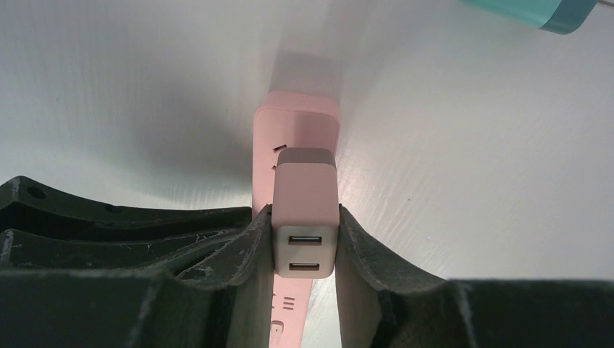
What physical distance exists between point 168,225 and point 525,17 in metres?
0.192

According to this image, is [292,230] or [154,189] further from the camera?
[154,189]

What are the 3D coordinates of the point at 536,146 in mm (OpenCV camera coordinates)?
(132, -16, 180)

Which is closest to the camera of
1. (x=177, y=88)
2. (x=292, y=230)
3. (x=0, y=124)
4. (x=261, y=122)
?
(x=292, y=230)

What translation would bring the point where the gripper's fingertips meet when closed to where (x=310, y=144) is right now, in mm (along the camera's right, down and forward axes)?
(2, -32, 10)

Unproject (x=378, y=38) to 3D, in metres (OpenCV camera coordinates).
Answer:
(0.034, -0.068, 0.156)

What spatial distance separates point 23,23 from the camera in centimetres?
16.9

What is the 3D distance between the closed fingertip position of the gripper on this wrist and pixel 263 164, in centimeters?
3.6

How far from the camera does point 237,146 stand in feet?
0.654

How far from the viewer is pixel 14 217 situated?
128 millimetres

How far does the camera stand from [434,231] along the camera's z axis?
223mm

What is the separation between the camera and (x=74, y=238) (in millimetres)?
142

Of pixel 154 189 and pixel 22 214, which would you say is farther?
pixel 154 189

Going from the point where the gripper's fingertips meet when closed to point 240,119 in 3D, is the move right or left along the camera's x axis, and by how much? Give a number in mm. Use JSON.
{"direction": "left", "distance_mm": 40}

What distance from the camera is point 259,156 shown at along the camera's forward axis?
0.540ft

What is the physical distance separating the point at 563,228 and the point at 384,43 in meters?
0.178

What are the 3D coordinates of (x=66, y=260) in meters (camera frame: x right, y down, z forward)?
(-0.094, 0.034, 0.120)

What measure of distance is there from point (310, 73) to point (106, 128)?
0.455ft

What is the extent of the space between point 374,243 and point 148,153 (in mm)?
174

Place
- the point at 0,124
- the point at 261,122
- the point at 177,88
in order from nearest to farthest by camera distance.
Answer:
the point at 261,122, the point at 177,88, the point at 0,124

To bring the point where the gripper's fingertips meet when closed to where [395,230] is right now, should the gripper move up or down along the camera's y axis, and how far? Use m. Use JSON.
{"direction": "down", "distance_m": 0.024}

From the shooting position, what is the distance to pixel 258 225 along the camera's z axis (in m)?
0.113

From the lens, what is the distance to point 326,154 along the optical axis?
0.450 ft

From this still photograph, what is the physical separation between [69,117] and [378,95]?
0.638 ft

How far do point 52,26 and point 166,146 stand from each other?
0.085 metres

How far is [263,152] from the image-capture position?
0.535ft

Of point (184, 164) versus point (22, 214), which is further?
point (184, 164)
